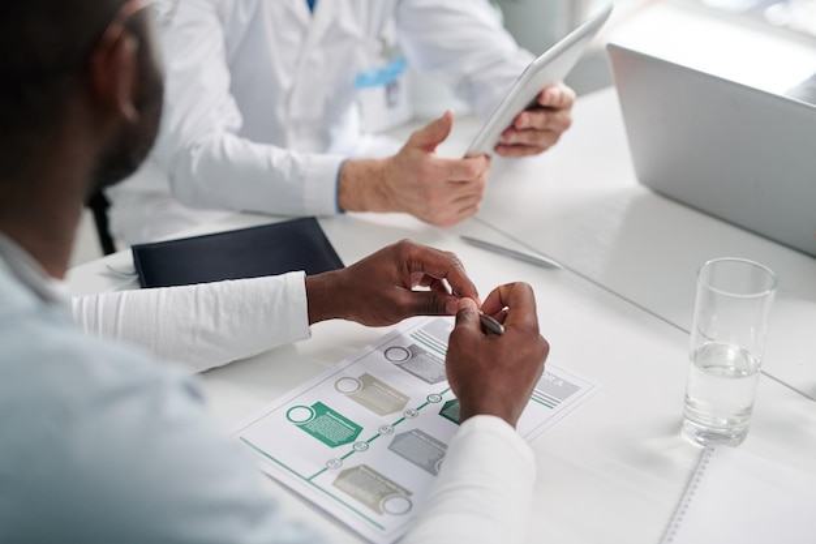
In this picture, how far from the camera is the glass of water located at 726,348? Around 1.07 m.
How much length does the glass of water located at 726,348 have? Around 0.15 m.
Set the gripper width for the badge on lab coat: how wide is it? Around 0.07 m.
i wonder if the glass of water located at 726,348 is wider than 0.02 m Yes.
